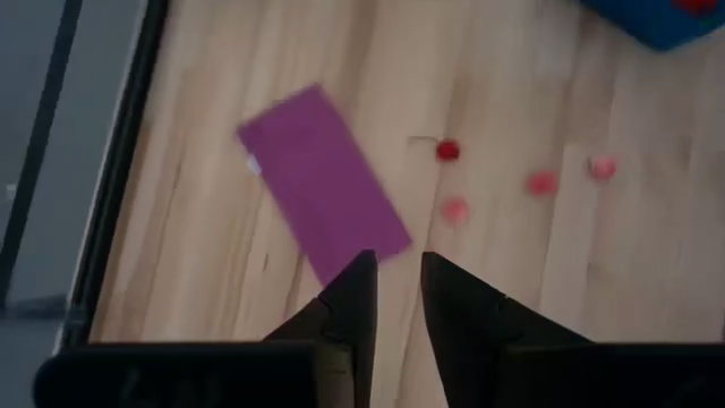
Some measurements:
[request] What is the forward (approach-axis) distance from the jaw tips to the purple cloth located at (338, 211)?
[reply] Approx. 12.3in
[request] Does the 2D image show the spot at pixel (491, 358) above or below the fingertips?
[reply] Below
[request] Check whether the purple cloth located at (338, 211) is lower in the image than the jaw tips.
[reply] No
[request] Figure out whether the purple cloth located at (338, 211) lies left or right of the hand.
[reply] Left
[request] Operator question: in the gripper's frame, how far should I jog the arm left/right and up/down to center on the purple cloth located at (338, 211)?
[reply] Left by 1.7in, down by 3.9in
